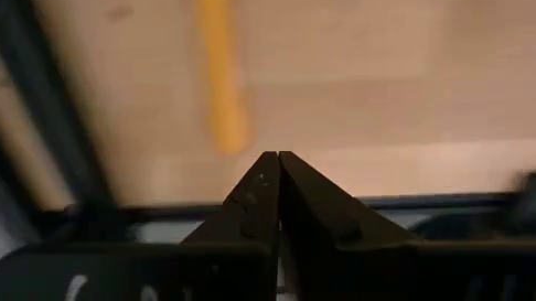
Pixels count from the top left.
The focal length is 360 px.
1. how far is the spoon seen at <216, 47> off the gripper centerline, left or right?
0.023 m to the left.
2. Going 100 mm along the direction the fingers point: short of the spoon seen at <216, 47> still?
Nope.
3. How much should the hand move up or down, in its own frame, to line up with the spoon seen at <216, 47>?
0.022 m up.
